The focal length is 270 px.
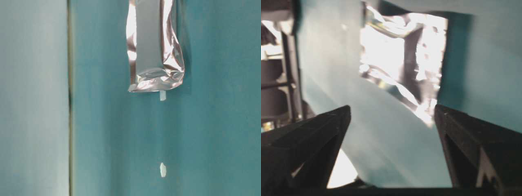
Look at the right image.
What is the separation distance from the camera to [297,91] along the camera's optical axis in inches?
34.46

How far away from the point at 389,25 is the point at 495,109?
0.575ft

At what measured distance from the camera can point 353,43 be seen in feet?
1.533

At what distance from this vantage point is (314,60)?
26.85 inches

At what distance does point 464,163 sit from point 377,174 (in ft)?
1.231

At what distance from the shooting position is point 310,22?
0.650 meters

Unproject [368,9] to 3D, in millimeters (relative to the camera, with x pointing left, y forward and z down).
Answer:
(31, 388, -135)

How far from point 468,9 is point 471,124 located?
169 mm

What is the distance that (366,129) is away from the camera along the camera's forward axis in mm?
487

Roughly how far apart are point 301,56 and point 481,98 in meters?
0.645

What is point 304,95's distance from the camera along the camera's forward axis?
84.4 centimetres

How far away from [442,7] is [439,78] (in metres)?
0.072

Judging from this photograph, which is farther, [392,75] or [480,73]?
[392,75]

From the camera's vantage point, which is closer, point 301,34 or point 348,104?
point 348,104

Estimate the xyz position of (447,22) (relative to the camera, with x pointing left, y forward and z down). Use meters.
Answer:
(-0.058, 0.267, -0.080)

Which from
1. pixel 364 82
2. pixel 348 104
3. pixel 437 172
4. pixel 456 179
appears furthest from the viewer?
pixel 348 104

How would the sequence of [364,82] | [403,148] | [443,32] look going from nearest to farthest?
[443,32] → [403,148] → [364,82]

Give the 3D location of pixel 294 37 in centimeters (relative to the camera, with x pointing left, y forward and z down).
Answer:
(28.3, 79.0, -19.2)

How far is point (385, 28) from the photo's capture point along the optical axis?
34.9 cm

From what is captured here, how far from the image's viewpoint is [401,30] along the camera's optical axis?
0.322 meters

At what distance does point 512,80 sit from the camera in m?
0.219

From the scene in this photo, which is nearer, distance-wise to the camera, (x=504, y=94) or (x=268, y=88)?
(x=504, y=94)

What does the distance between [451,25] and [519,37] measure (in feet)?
0.246
